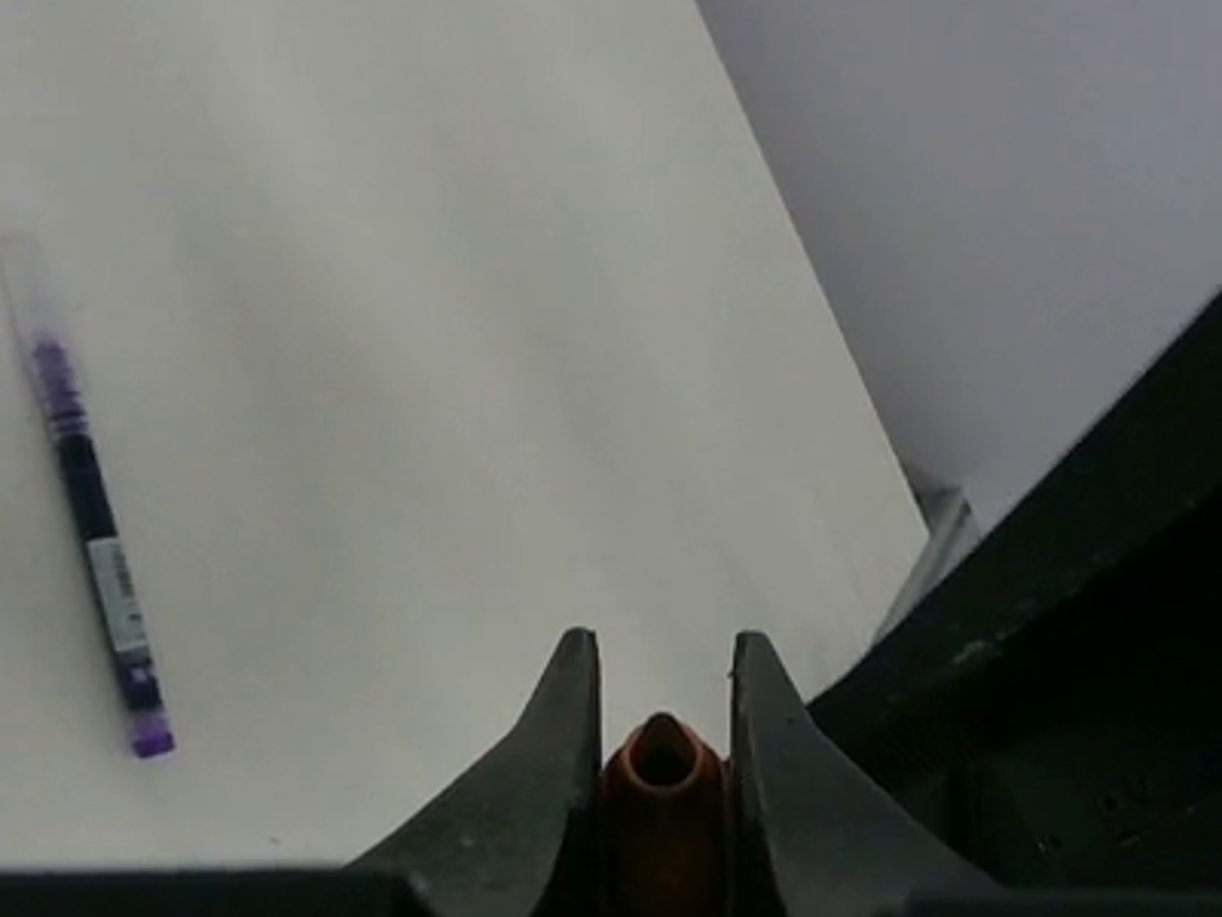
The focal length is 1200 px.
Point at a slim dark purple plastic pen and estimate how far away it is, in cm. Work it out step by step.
Location: (25, 273)
Edges: (14, 236), (161, 754)
Apparent span = sqrt((161 - 14)^2 + (754 - 236)^2) = 538 px
True span ≈ 14.4 cm
Depth = focal length * true span / apparent span = 1200 * 14.4 / 538 = 32.1 cm
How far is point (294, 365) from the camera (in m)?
0.385
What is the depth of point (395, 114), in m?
0.452
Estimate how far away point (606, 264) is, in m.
0.544
